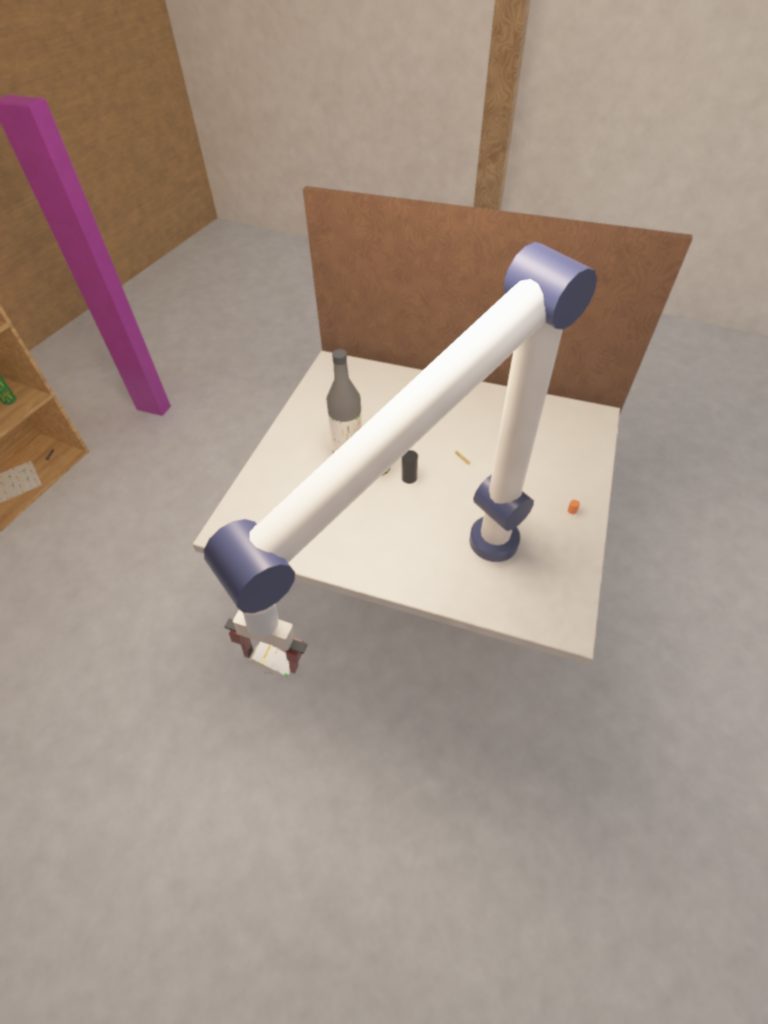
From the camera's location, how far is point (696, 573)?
2039mm

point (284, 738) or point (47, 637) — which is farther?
point (47, 637)

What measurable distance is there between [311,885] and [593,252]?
1699 millimetres

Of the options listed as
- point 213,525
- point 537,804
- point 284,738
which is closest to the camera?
point 213,525

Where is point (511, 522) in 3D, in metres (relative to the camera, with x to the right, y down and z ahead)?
(0.244, 0.020, 1.067)

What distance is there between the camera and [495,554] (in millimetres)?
1143

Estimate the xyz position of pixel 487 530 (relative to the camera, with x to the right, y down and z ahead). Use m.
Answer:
(0.211, 0.038, 1.132)

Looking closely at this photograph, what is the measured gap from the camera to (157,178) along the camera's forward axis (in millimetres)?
3347

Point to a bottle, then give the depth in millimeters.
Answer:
(343, 403), 1191 millimeters

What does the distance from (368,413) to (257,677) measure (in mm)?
951

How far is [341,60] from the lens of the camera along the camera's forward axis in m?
2.863

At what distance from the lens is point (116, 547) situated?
2153mm

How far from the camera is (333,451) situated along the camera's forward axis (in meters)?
1.326

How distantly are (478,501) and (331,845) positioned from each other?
107.8 cm

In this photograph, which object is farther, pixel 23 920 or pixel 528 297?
pixel 23 920

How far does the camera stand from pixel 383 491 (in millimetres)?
1295

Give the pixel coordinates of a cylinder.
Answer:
[409, 467]

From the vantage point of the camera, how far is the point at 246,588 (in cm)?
64.3

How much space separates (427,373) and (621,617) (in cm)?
155.4
